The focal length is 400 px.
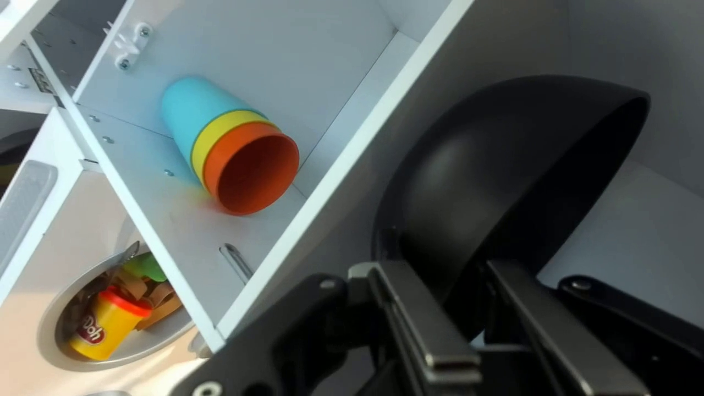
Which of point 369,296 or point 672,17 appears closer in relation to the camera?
point 369,296

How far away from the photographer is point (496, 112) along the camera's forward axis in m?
0.152

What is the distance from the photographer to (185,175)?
0.330m

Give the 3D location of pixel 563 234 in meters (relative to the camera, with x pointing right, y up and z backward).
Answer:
(0.129, -0.021, -0.248)

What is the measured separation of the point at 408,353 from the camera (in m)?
0.087

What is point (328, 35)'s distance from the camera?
17.17 inches

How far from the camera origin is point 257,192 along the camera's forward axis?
0.341 meters

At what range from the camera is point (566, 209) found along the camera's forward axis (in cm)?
24.1

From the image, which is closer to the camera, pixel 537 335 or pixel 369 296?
pixel 537 335

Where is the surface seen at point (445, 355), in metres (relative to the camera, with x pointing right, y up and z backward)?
(0.018, -0.030, -0.077)

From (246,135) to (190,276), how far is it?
0.381ft

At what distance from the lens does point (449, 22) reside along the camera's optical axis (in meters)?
0.166

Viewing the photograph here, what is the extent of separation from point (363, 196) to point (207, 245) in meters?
0.119

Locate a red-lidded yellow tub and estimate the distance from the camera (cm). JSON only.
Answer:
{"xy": [109, 324], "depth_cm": 35.9}

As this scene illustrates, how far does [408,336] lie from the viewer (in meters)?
0.090

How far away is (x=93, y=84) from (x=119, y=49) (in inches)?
1.33

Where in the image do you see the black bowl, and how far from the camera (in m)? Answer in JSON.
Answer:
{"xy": [495, 159], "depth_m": 0.142}

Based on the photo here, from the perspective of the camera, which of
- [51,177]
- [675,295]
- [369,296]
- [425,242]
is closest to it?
[369,296]
